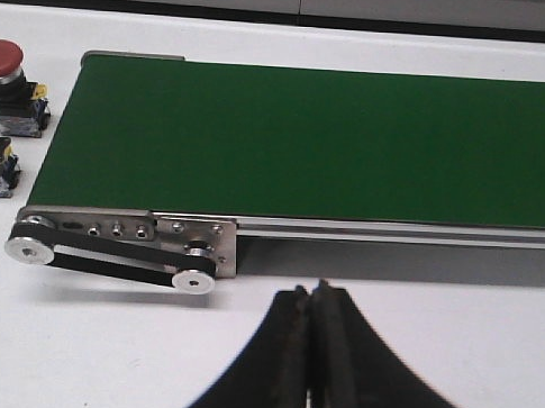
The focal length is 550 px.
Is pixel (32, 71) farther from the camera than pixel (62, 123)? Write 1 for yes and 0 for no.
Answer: 1
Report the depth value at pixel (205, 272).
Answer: around 352 millimeters
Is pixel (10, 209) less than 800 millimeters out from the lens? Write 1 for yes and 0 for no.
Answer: 1
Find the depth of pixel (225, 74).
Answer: around 430 millimeters
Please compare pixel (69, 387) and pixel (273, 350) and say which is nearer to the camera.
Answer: pixel (273, 350)
